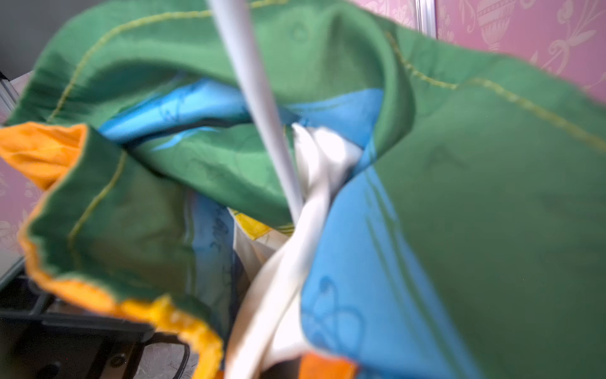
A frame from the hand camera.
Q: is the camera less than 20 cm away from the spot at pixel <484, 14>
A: No
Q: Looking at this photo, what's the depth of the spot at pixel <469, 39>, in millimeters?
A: 408 mm
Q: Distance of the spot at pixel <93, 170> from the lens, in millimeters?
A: 67 mm
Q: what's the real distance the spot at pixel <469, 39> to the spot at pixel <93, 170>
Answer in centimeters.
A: 58 cm
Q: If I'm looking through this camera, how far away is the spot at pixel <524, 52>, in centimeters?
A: 31 cm
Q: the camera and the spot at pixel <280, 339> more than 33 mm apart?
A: Yes
